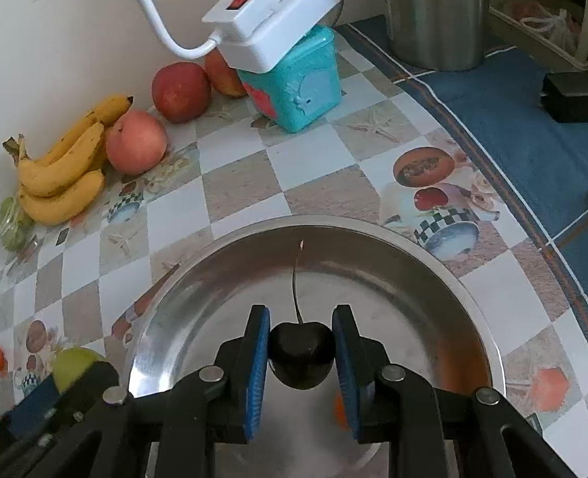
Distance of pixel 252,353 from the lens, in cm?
8.9
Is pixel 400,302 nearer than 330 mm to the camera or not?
Yes.
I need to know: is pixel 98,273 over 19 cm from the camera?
Yes.
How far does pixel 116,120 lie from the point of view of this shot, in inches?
12.9
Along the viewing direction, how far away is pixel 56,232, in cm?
33.1
